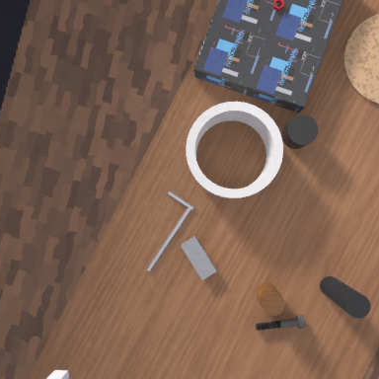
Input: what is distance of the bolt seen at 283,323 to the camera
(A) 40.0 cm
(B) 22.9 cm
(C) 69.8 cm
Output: A
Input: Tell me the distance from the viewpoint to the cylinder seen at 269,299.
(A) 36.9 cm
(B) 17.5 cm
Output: A
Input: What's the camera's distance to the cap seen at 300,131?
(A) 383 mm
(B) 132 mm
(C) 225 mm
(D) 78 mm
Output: A
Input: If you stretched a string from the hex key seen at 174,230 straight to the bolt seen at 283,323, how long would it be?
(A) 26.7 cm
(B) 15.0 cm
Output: B
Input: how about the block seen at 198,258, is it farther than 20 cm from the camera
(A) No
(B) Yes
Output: B
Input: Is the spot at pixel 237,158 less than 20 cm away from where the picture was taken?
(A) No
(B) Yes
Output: A
